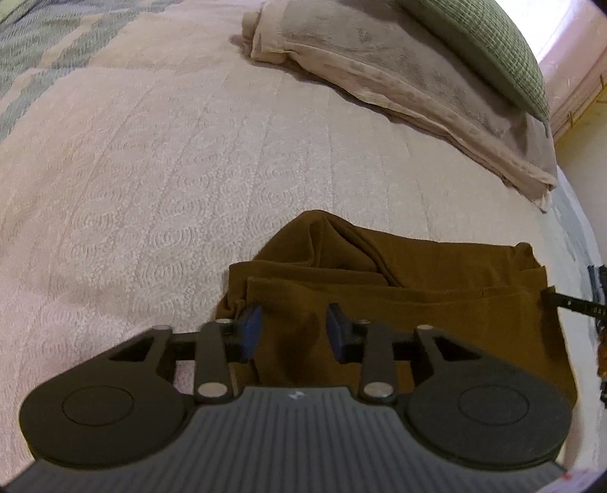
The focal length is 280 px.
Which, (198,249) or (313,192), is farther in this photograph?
(313,192)

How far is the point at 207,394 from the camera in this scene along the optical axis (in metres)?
0.060

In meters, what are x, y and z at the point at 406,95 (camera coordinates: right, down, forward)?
(0.153, -0.221, 0.338)

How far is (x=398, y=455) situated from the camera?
4.2 centimetres

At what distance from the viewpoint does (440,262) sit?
218 millimetres

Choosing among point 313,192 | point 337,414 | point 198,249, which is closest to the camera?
point 337,414

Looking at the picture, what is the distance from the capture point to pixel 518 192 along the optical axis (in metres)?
0.422

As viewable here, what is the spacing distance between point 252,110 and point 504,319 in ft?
1.002

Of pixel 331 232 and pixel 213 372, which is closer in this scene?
pixel 213 372

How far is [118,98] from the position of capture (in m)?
0.191

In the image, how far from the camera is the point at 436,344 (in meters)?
0.085

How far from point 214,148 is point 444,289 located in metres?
0.211

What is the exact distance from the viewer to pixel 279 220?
0.617 feet

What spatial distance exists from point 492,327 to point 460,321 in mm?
45

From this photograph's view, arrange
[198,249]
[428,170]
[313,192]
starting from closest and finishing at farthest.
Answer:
1. [198,249]
2. [313,192]
3. [428,170]

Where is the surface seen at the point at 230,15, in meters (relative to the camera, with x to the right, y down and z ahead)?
(-0.118, -0.413, 0.358)

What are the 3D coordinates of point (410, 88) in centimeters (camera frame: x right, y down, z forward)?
(15.9, -23.2, 33.1)

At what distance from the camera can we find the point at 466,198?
303mm

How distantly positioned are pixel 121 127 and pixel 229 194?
112mm

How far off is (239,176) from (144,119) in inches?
3.98

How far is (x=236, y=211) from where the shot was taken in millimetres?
181

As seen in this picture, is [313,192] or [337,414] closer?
[337,414]

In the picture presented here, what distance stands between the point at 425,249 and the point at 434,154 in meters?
0.180
